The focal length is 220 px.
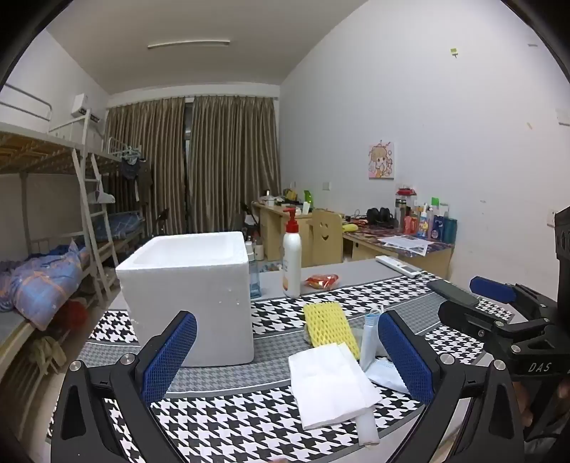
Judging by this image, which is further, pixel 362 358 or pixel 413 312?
pixel 413 312

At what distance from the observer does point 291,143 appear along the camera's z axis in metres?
3.289

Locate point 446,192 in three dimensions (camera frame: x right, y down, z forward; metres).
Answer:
(0.997, -0.343, 1.068)

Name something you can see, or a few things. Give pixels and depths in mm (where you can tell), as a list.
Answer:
- folded white tissue (328,385): 228 mm
- red snack packet (322,281): 536 mm
- white pump bottle (292,256): 469 mm
- white foam box (189,296): 239 mm
- yellow foam net (331,328)

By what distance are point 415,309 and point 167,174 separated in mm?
3929

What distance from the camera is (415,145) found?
122.7 cm

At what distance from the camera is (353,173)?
77.28 inches

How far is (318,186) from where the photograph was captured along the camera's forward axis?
103.62 inches

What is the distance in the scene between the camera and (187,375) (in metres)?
0.250

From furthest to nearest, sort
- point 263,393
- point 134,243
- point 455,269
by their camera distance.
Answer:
point 134,243
point 455,269
point 263,393

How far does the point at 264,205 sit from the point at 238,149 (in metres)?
1.388

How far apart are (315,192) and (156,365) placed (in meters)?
2.782

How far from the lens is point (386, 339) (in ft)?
0.315

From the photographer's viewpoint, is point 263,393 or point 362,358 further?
point 362,358

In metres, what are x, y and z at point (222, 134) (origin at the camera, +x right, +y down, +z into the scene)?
(-1.129, -2.013, 3.395)

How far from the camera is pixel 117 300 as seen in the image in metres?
0.421

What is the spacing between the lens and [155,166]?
3117mm

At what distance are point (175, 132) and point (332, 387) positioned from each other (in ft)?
13.526
